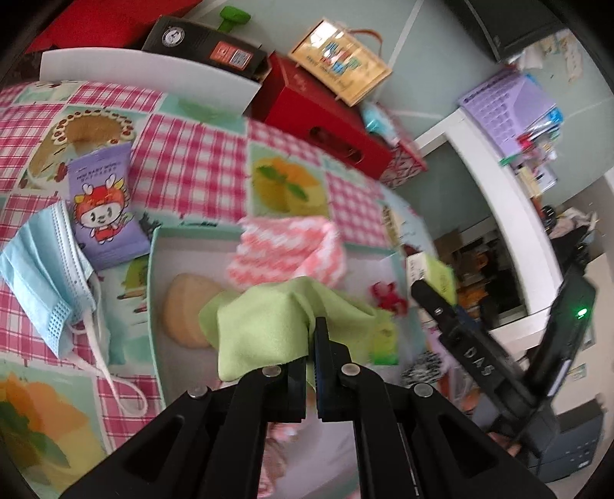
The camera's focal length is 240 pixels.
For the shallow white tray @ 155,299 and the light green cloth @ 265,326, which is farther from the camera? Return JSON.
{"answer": "shallow white tray"}
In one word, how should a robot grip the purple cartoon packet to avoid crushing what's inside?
Gently
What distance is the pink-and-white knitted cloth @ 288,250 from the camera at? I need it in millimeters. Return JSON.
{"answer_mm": 183}
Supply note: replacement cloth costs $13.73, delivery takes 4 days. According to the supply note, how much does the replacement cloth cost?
$13.73
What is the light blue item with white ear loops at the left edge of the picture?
A disposable face mask
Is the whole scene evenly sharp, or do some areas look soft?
Some areas look soft, especially the background on the right.
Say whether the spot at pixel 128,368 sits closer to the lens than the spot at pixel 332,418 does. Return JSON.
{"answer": false}
